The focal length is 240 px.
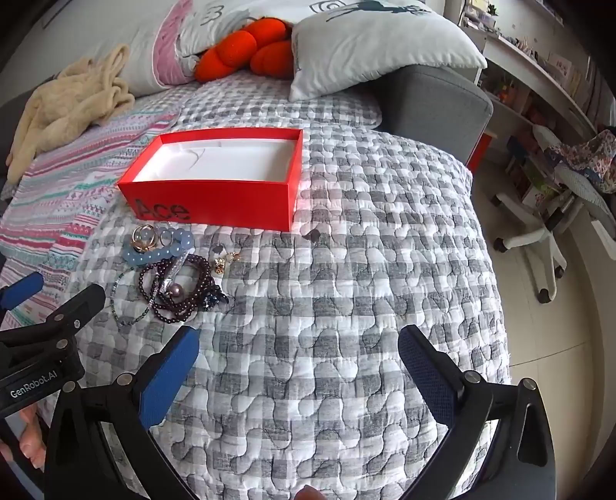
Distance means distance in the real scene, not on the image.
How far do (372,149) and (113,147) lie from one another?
0.609 metres

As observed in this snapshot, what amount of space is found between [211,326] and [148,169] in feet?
0.629

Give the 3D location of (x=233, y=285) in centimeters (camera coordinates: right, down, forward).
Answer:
(-5.5, 2.1, 18.8)

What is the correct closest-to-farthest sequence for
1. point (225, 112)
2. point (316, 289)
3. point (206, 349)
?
point (206, 349), point (316, 289), point (225, 112)

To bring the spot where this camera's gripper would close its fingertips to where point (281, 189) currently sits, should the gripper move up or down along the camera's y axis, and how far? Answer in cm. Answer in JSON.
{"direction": "up", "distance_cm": 9.0}

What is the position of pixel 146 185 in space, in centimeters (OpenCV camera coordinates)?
(-14.4, -7.0, 17.9)

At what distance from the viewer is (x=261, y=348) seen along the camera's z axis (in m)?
0.161

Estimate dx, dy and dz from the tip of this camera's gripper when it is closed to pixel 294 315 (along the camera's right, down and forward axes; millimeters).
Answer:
(-6, 6, 45)

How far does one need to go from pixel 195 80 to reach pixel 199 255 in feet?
2.825

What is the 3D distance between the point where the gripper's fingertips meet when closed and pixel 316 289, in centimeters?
5.9

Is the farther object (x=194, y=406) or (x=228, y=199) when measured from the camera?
(x=228, y=199)

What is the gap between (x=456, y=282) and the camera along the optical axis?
7.63 inches

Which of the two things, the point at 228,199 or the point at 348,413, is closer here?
the point at 348,413

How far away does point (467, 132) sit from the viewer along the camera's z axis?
0.310 metres

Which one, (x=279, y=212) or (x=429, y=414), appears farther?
(x=279, y=212)

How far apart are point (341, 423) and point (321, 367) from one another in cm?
4.4

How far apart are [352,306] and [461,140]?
15.79 inches

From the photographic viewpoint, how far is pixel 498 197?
0.816m

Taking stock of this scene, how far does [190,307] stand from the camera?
15.9cm

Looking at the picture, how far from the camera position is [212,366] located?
15.2cm

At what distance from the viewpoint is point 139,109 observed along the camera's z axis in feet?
1.651

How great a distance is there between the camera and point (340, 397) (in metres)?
0.141

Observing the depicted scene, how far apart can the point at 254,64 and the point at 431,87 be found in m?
0.529

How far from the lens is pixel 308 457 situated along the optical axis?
0.118 meters

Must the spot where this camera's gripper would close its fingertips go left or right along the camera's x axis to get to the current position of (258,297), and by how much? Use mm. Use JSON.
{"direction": "left", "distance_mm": 34}

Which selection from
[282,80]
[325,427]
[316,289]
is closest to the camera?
[325,427]

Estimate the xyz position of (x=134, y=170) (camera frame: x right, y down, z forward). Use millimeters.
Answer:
(-181, -98, 197)
